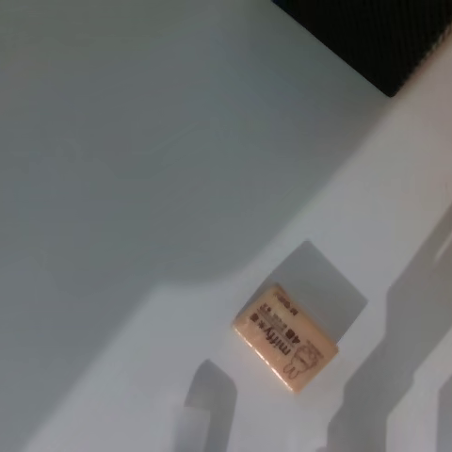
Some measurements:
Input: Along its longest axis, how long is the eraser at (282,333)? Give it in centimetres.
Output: I'd guess 3.2 cm.
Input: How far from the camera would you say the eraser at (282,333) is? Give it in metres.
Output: That's 0.193 m.
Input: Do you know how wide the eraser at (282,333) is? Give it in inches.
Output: Around 0.8 in across.
